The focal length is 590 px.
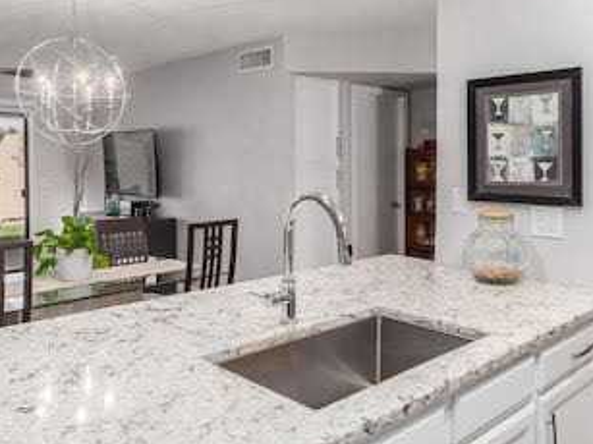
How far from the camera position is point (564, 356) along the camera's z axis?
188 cm

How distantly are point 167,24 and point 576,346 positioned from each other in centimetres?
384

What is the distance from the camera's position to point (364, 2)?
3993mm

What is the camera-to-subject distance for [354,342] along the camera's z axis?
195cm

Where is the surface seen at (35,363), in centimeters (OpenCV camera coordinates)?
(-62, 33, 146)

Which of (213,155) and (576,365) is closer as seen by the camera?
(576,365)

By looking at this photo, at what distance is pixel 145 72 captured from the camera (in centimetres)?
676

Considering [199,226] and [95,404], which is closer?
[95,404]

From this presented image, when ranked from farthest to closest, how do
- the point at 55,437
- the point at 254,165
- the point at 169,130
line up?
the point at 169,130 → the point at 254,165 → the point at 55,437

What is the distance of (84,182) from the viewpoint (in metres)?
7.59

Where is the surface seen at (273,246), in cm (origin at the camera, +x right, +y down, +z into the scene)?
(-20, 20, 530)

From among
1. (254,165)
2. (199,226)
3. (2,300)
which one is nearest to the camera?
(2,300)

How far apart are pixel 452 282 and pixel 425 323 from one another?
0.49 m

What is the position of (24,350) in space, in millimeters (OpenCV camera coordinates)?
(-693, 321, 1557)

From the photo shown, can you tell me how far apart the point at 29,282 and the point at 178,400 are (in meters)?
1.94

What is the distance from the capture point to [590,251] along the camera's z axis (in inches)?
87.2

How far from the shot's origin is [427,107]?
6.12m

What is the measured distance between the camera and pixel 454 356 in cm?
152

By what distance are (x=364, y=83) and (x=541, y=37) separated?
3534 millimetres

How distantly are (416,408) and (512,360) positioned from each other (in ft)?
1.54

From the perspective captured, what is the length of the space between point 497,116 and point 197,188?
13.5ft

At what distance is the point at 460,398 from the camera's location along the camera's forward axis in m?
1.44

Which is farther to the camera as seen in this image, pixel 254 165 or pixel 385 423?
pixel 254 165
